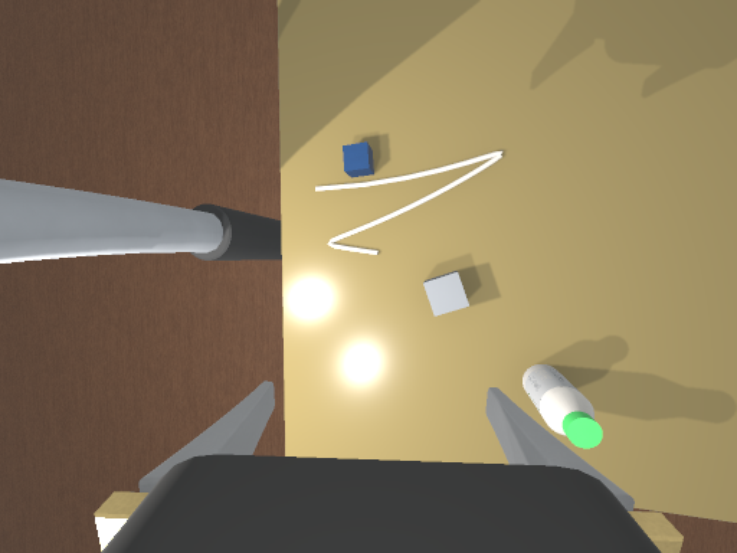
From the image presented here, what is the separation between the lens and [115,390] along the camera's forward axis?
5.383 feet

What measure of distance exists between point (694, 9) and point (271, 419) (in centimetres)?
167.0

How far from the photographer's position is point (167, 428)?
1582mm

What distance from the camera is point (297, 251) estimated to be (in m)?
0.49

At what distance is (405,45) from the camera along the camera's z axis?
43.8 centimetres

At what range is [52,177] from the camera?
1652mm

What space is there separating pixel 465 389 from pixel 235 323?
1.27 m

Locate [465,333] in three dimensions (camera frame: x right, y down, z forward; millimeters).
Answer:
(136, 79, 442)

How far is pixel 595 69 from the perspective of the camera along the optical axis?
0.39m

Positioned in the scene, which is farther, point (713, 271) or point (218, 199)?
point (218, 199)

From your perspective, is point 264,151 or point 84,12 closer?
point 264,151

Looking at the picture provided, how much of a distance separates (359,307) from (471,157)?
261 millimetres

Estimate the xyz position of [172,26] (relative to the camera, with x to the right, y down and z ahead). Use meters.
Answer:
(-0.899, -1.143, 1.449)

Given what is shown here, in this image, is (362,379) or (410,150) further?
(362,379)

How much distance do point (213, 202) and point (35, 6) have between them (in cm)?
143.9

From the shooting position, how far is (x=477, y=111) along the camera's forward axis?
1.386ft

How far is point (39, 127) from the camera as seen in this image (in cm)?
165.2
